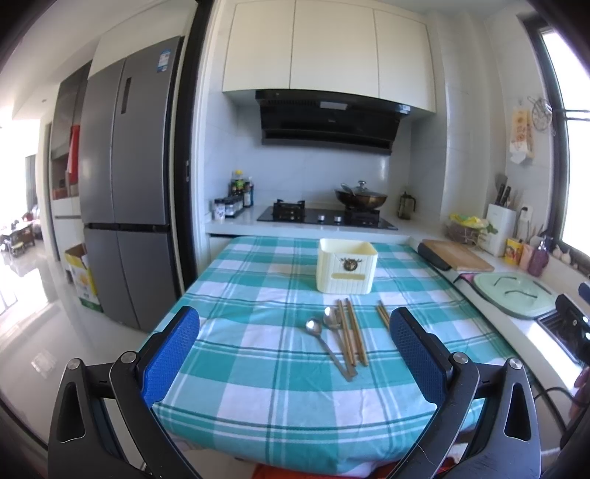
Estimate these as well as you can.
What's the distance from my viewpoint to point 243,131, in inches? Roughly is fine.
~57 in
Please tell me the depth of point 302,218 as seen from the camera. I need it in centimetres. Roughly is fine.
~124 cm
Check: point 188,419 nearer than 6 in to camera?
nope
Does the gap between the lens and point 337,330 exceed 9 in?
yep
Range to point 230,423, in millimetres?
~246 mm
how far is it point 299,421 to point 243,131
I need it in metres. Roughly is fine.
~1.64 m
